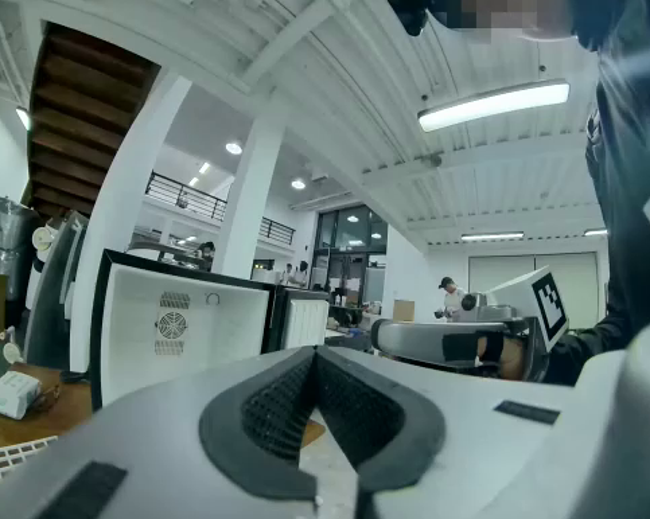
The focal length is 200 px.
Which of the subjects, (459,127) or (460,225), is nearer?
(459,127)

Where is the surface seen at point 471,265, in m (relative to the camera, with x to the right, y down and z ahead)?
(4.074, 0.200, 5.047)

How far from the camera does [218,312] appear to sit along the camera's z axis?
649mm

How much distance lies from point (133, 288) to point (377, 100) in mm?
2214

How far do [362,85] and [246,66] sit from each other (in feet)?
3.401

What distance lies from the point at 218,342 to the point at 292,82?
2.103 meters

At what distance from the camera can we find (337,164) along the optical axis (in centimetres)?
227.4

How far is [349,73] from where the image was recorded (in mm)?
1329

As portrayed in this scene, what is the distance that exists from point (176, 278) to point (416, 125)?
94.35 inches

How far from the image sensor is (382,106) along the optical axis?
165.0 cm

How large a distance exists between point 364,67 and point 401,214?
10.101 feet

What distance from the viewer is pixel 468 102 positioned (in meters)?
1.084

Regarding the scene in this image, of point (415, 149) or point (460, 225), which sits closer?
point (415, 149)

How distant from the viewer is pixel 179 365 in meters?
0.526

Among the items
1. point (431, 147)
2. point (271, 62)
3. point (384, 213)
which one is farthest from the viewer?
point (384, 213)

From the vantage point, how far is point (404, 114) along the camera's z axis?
1.700 metres

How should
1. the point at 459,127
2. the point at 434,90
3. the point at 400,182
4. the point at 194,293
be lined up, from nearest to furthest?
the point at 194,293
the point at 434,90
the point at 459,127
the point at 400,182

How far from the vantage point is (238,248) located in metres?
1.340

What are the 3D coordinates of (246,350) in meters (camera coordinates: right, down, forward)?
(-0.235, 0.281, 0.568)

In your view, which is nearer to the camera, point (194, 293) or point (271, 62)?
point (194, 293)

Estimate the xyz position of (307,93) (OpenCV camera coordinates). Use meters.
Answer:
(-0.144, -1.590, 1.596)

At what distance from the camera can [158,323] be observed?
0.483 meters

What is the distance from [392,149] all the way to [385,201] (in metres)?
1.158
